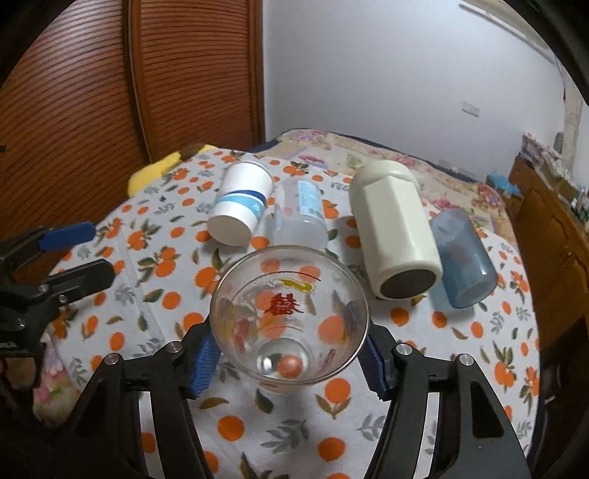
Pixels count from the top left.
Assuming the lens faces south, is the blue tumbler west or east of the white paper cup?
A: west
B: east
A: west
Does nudging the blue tumbler on its right side, as the camera sees it, move it closer or farther, relative to the white paper cup?
A: farther
B: closer
B: closer
If this scene were split into depth-ordered layers for compositing, would the layer for the white paper cup sit below the layer for the blue tumbler?
A: no
B: yes
B: yes
For which would a laser rangefinder at the camera measure a shorter light flight time: the blue tumbler or the white paper cup?
A: the blue tumbler
B: the white paper cup
A: the blue tumbler
